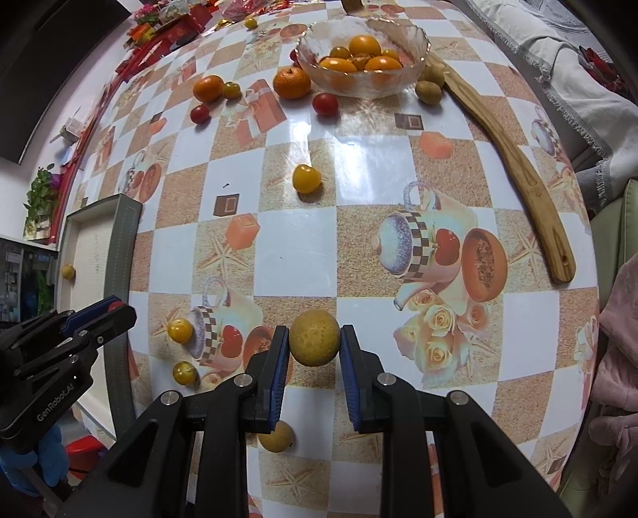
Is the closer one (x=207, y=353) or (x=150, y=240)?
(x=207, y=353)

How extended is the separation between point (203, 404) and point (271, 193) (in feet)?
0.537

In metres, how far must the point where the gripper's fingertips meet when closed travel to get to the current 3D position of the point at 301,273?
0.059

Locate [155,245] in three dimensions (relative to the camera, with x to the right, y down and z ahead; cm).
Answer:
(-16.3, -2.8, 21.6)

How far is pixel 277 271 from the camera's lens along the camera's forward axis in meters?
0.180

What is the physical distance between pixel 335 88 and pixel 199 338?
0.801 ft

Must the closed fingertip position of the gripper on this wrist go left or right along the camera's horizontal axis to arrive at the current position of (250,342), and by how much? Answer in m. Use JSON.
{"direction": "left", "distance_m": 0.049}

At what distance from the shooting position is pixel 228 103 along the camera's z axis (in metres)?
0.223

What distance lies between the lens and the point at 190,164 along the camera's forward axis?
0.721 feet

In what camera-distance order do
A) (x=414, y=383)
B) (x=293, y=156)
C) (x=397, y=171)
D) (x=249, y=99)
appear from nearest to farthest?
(x=414, y=383) < (x=397, y=171) < (x=293, y=156) < (x=249, y=99)

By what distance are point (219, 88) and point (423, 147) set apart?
23.5cm

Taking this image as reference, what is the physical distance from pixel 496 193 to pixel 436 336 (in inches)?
4.84

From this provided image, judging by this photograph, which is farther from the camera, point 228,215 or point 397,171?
point 228,215

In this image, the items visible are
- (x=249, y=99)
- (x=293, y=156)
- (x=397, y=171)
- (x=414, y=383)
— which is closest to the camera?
(x=414, y=383)

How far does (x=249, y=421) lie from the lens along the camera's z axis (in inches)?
2.38

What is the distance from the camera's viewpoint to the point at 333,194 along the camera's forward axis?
0.584 ft

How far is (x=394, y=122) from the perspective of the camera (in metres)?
0.175

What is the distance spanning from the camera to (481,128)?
15.6 centimetres

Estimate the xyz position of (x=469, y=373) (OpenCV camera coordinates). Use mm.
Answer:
(111, 72, 138)

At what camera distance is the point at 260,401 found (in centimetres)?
6.7

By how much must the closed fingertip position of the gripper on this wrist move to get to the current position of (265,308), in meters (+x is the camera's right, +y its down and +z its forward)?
(-0.036, -0.010, 0.049)

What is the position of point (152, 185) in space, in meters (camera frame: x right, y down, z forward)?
(-0.189, -0.102, 0.232)

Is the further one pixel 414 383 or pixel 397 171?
pixel 397 171

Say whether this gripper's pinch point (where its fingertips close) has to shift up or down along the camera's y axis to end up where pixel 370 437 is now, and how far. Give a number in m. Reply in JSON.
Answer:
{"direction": "down", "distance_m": 0.085}

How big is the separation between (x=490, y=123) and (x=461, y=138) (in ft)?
0.119

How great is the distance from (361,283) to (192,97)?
0.329 m

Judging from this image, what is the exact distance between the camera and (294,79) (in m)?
0.176
